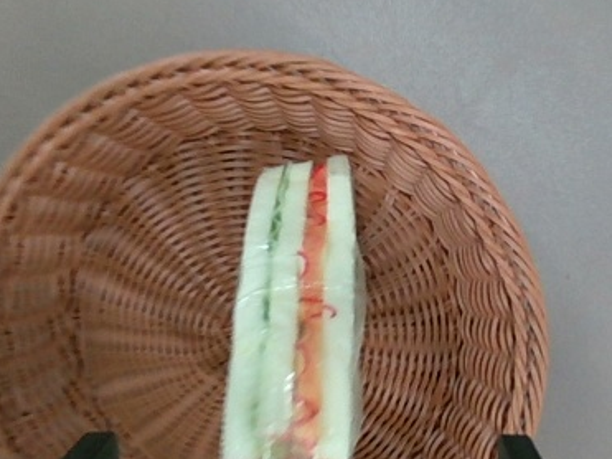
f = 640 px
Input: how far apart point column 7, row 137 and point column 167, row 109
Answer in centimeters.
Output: 11.5 cm
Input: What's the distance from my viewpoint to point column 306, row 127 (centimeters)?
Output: 32.7 cm
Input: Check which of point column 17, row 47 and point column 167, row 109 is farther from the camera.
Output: point column 17, row 47
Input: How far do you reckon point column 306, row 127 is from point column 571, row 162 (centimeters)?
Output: 14.2 cm
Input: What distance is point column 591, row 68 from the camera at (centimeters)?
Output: 32.2 cm
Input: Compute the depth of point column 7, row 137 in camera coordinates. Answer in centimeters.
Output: 37.1 cm
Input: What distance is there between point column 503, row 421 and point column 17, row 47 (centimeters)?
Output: 32.3 cm
